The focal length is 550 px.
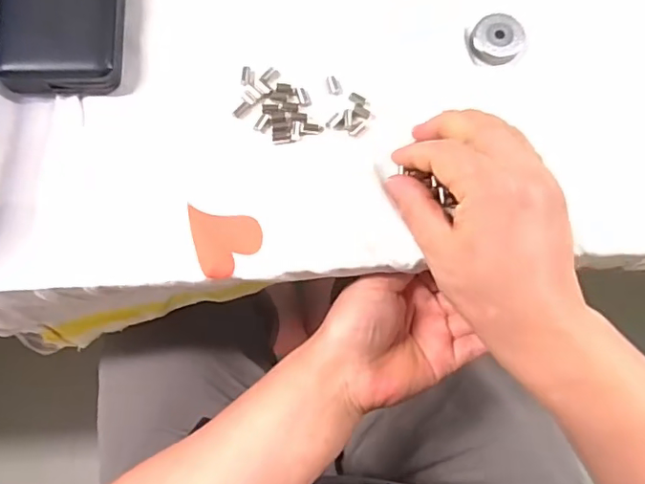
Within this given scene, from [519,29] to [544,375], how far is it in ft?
0.68

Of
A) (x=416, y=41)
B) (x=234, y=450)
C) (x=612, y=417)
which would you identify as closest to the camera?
(x=612, y=417)

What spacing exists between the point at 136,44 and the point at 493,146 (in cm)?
22.3

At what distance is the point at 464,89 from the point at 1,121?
0.925 ft

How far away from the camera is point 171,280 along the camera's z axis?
12.20 inches

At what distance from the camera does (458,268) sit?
28.0cm

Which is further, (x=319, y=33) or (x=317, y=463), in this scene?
(x=319, y=33)

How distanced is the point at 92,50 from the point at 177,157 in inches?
3.14

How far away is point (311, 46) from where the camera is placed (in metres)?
0.35

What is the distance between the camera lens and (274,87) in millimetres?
337

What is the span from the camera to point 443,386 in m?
0.44

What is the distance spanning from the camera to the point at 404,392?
32.9cm

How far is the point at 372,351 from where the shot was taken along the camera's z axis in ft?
1.05

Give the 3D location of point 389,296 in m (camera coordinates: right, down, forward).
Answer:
(0.037, 0.033, 0.331)

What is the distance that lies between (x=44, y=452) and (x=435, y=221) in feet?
5.31

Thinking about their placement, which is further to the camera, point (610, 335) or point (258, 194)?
point (258, 194)

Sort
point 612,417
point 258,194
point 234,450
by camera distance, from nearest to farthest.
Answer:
point 612,417
point 234,450
point 258,194

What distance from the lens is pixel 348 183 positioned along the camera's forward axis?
326mm

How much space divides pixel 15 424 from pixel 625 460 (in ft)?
5.32

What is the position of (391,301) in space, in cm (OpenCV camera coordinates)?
(3.8, 3.6, 33.0)

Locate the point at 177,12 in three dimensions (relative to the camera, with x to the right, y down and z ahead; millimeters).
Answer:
(-95, -146, 351)

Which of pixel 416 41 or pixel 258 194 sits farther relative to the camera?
pixel 416 41

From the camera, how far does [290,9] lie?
1.168 ft
